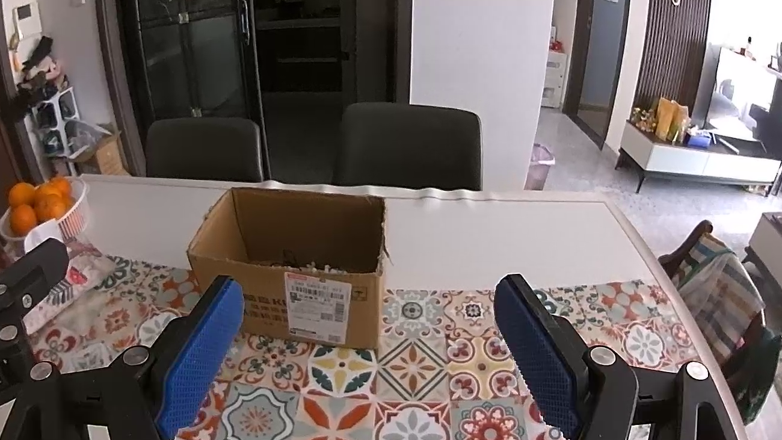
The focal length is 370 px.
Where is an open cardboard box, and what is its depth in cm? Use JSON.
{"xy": [296, 276], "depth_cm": 39.2}
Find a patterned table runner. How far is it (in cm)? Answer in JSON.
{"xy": [409, 392], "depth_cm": 40.4}
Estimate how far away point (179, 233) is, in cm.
67.4
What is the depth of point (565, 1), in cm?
305.3
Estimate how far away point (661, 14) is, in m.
1.819
